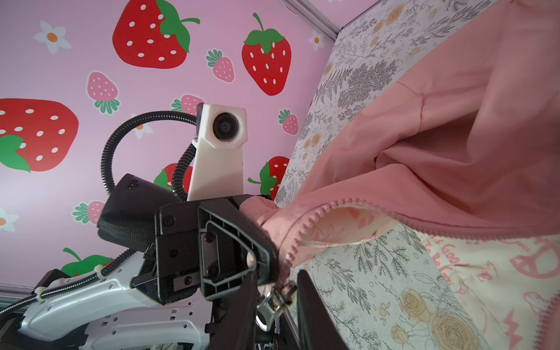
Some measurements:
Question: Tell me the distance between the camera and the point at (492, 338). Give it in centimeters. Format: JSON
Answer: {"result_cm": 17.1}

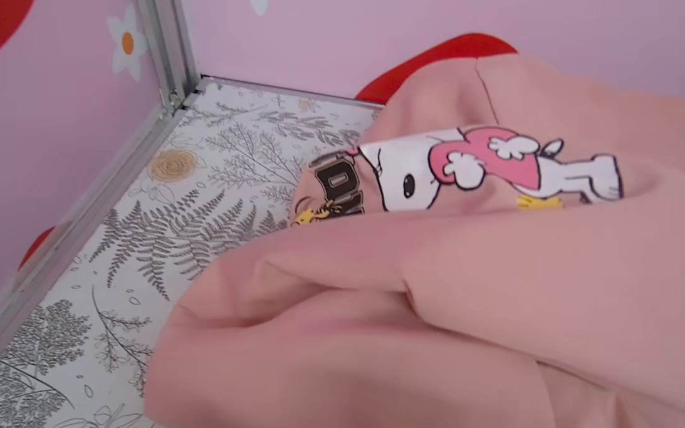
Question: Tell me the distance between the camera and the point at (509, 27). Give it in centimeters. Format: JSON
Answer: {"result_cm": 39.5}

